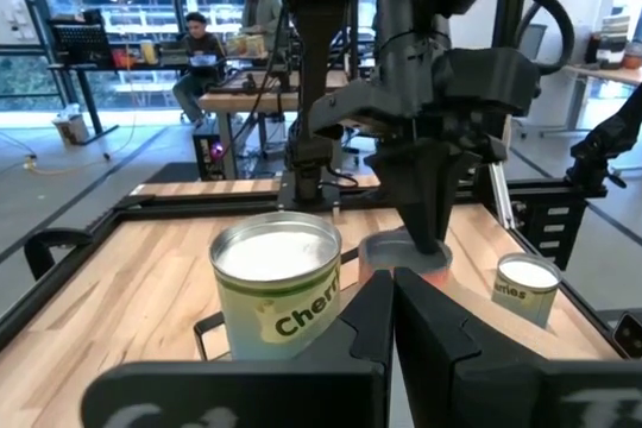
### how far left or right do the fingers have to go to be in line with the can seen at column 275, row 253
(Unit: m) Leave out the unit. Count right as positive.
-0.051

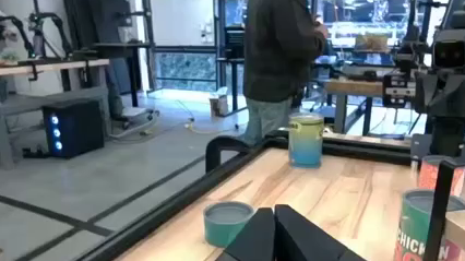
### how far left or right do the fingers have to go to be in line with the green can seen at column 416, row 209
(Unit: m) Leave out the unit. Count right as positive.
0.166

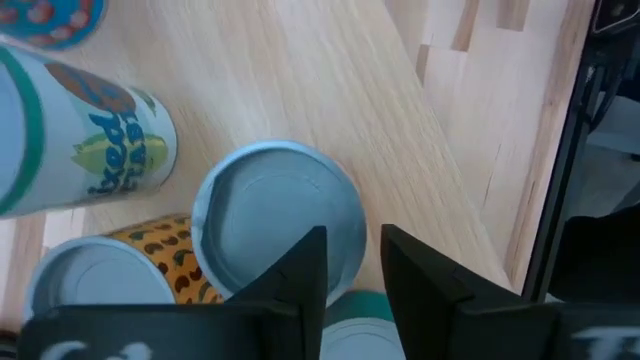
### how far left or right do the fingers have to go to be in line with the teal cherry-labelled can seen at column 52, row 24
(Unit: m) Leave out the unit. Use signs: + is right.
-0.143

